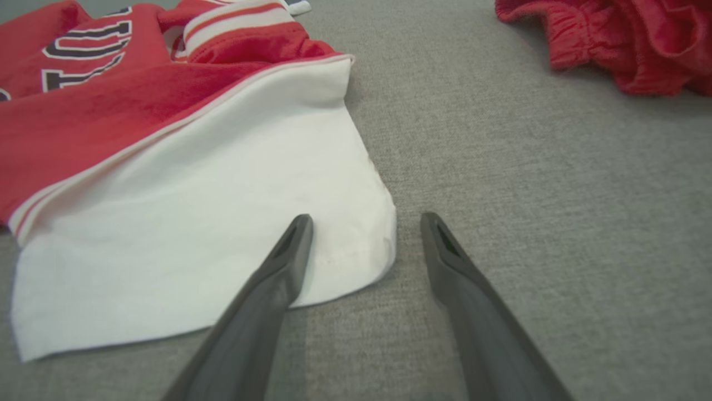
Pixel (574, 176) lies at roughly 0.106 m from the camera.
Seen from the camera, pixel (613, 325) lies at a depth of 0.078 m.
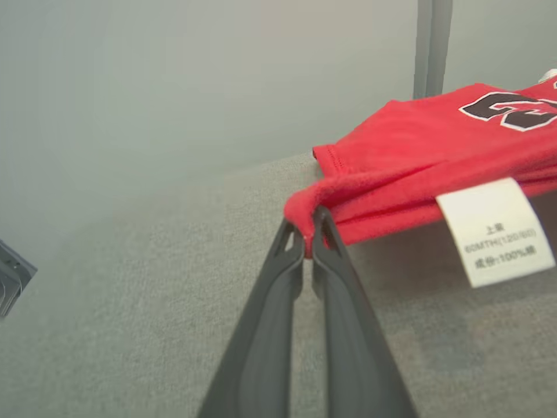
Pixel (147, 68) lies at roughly 0.479 m from the camera.
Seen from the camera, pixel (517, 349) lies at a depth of 0.125 m.
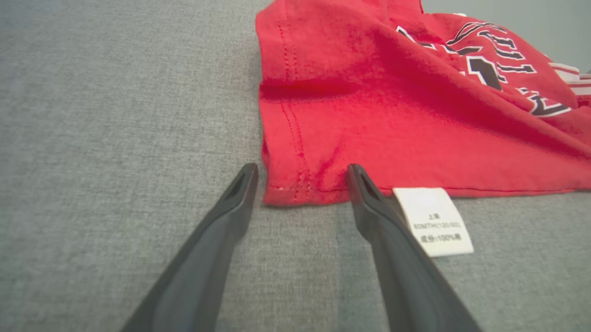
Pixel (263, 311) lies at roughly 0.076 m from the camera.
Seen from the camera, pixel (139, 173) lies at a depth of 0.092 m.
